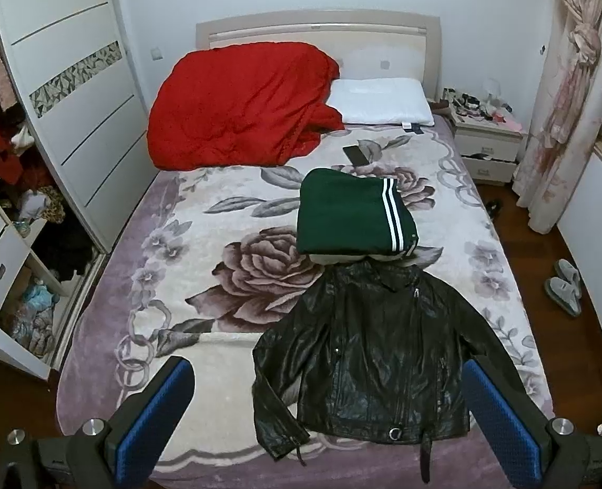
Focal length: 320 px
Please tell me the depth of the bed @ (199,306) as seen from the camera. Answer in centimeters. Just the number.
121.5
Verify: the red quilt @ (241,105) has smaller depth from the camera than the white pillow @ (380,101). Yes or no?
yes
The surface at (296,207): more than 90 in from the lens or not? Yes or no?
no
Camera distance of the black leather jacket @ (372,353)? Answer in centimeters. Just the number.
99.9
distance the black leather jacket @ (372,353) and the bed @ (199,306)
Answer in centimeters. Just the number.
68.6
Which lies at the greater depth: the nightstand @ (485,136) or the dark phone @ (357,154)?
nightstand
